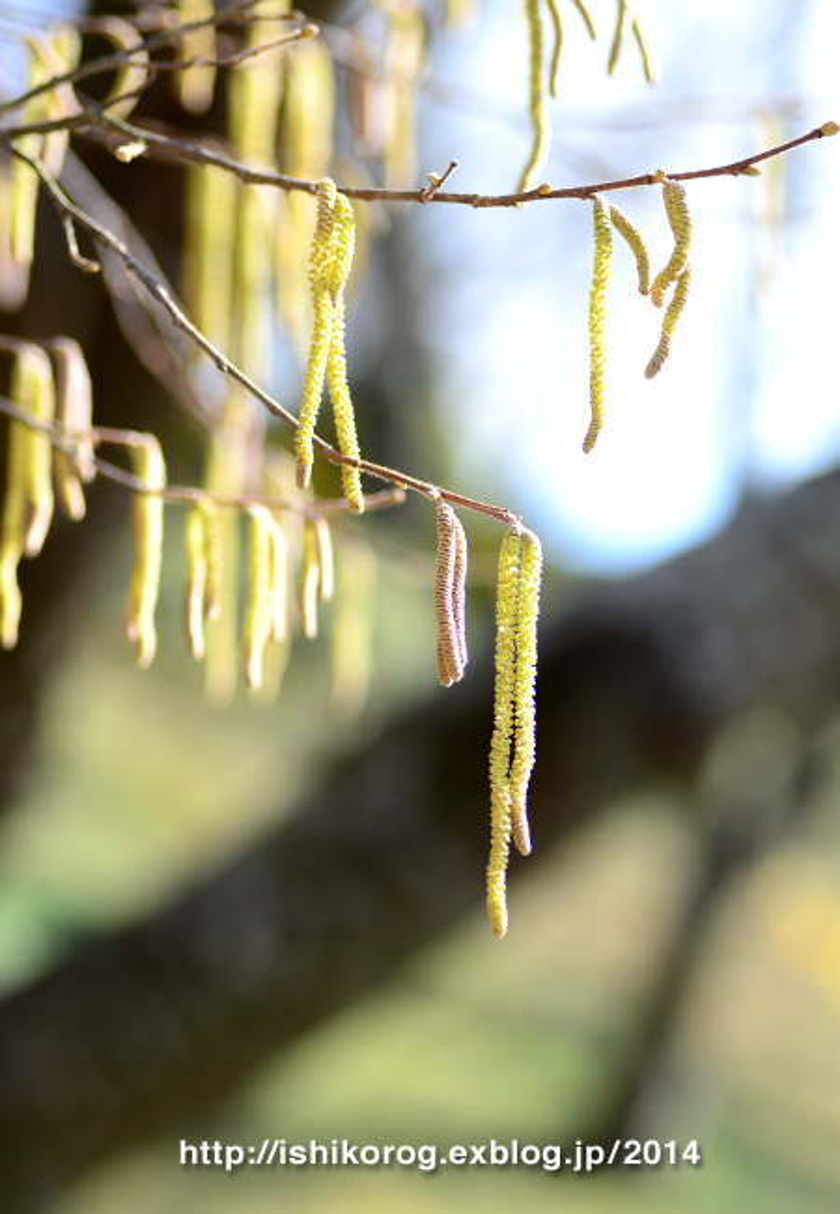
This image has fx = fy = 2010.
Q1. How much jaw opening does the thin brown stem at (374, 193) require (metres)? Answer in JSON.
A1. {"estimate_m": 0.002}

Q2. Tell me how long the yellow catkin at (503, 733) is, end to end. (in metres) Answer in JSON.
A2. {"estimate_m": 0.073}

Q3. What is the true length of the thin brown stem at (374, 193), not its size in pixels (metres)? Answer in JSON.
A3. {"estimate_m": 0.147}

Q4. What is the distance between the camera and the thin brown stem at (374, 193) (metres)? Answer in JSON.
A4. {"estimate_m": 0.347}

